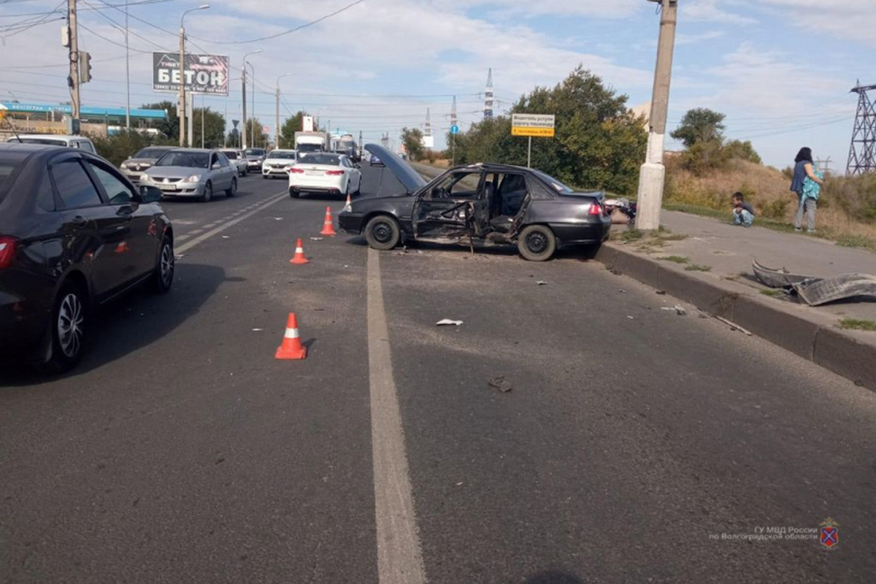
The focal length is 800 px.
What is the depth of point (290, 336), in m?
6.602
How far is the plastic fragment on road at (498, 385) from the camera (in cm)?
605.5
